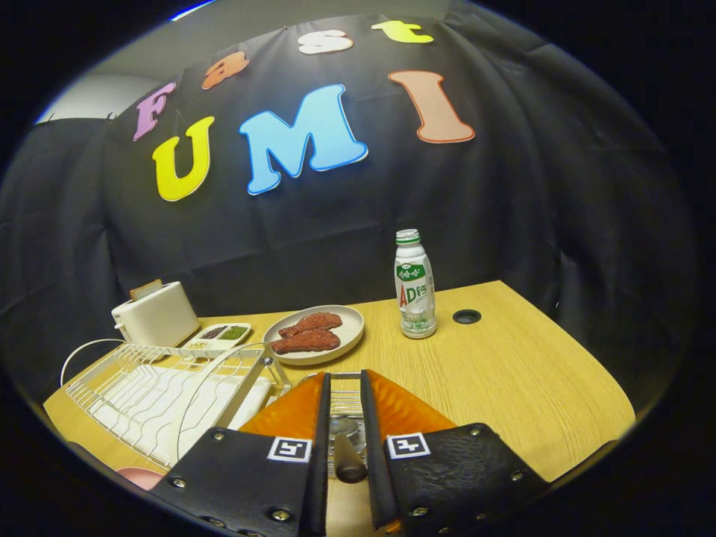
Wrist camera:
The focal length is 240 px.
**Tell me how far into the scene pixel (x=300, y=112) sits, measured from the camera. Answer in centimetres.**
50.3 centimetres

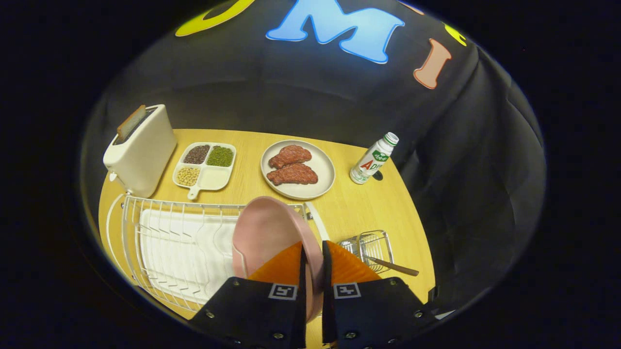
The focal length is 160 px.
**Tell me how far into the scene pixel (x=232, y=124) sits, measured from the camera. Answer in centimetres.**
45.9 centimetres

